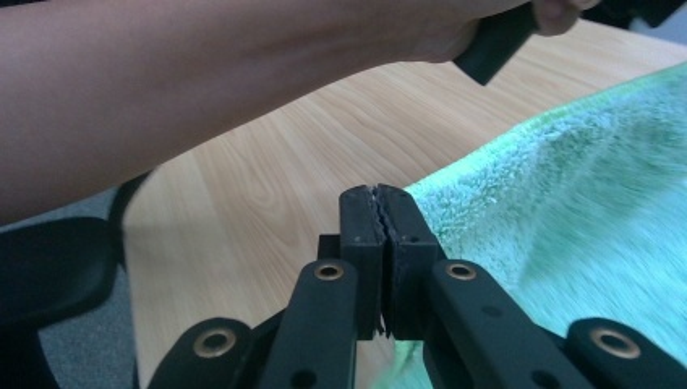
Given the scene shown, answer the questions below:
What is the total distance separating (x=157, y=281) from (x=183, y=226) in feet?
0.147

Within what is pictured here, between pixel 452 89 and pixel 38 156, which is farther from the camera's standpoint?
pixel 452 89

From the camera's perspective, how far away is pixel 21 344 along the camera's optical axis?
22.5 cm

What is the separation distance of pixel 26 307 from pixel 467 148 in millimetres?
325

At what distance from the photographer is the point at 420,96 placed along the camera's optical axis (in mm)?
355

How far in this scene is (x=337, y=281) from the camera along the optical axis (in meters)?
0.069

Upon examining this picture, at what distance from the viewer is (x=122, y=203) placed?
0.258m

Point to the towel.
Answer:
(569,201)

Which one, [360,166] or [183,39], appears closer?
[183,39]

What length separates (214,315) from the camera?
194 millimetres

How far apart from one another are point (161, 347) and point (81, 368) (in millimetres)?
740

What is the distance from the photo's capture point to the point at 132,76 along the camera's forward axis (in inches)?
5.42

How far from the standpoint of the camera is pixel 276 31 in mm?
135

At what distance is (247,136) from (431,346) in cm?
28.4

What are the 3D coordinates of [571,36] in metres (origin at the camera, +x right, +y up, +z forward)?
(0.290, 0.201, 0.441)

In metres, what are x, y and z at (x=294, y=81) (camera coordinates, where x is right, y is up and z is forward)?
(-0.021, 0.050, 0.155)

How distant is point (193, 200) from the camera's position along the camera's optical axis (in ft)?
0.869

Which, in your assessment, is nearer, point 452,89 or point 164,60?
point 164,60
